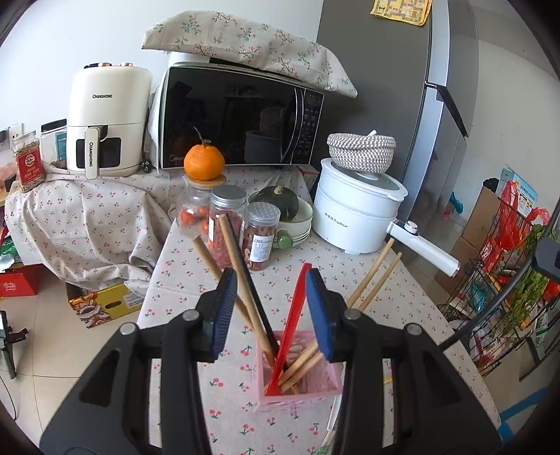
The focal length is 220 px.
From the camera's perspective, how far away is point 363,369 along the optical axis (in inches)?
1.91

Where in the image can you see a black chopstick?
(248, 277)

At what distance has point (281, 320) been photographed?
0.31 metres

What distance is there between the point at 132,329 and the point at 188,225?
41.4cm

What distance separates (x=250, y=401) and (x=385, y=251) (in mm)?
233

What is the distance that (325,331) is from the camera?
0.242 feet

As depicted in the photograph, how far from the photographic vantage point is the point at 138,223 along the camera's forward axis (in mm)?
464

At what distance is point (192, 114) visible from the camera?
1.362 ft

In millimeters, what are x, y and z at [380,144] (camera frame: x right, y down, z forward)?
(239, -163, 402)

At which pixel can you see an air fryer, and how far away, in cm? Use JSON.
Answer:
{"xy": [104, 119], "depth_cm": 34.1}

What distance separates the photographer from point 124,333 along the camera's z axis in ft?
0.20

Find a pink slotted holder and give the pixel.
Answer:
(298, 392)

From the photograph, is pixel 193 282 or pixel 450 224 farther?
pixel 450 224

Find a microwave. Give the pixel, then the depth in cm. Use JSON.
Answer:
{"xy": [238, 115], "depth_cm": 47.5}

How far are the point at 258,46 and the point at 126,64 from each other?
0.34 meters

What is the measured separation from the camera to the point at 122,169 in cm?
43.4

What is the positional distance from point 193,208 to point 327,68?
524mm

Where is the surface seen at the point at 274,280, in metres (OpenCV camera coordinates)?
(0.008, 0.112, 0.387)

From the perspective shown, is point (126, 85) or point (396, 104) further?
point (396, 104)

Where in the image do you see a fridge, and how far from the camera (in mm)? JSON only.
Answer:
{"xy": [402, 87], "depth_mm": 483}

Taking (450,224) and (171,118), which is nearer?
(171,118)

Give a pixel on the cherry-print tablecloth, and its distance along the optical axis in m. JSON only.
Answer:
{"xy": [196, 266], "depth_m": 0.376}

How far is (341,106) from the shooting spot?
2.293ft
